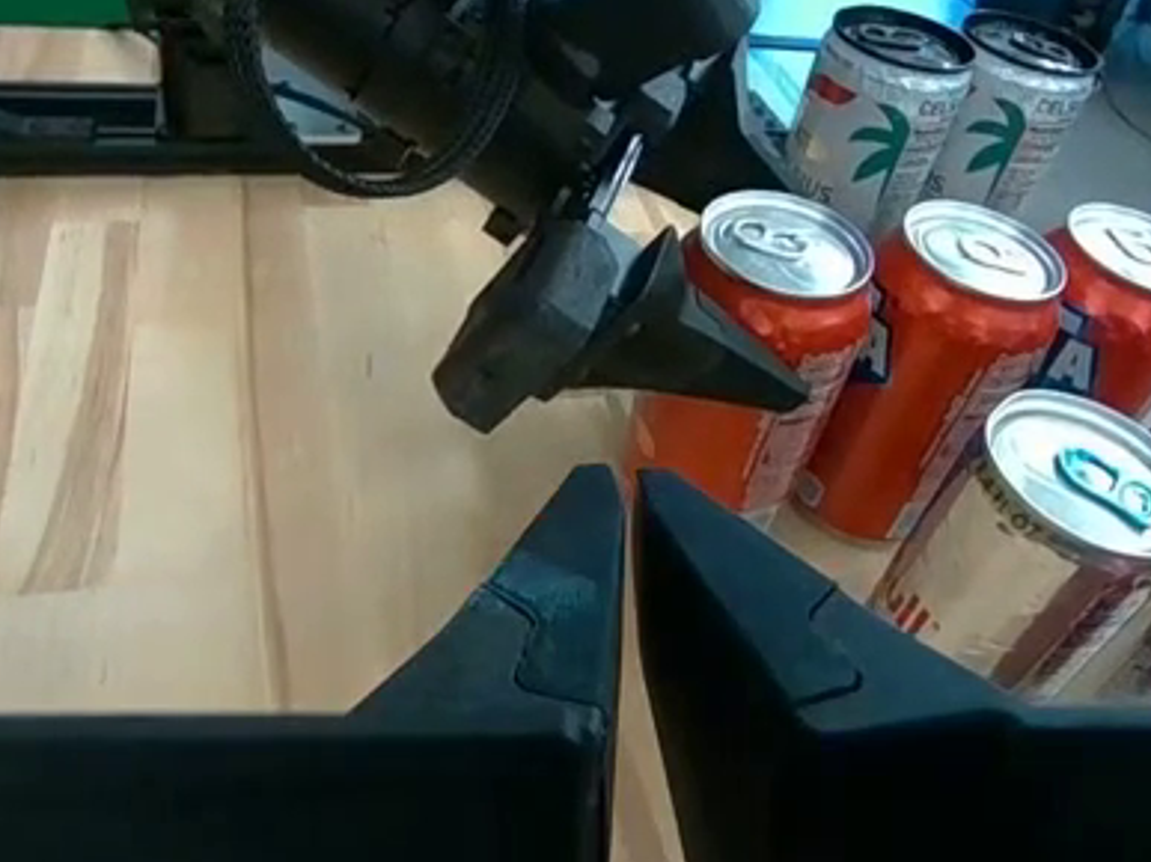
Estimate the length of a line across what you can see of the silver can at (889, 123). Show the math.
Real size ≈ 5.4 cm
Opposite edges: (807, 87), (940, 146)
Size in pixels = √((940 - 807)² + (146 - 87)²) = 145 px
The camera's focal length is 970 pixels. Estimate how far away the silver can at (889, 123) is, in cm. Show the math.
Distance from the camera = focal length · real size / size in pixels = 970 · 5.4 / 145 = 36.1 cm
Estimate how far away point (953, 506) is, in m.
0.24
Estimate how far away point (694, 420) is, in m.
0.32
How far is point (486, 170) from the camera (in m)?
0.27
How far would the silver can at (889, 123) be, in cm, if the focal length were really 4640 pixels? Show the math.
Distance from the camera = focal length · real size / size in pixels = 4640 · 5.4 / 145 = 172.8 cm
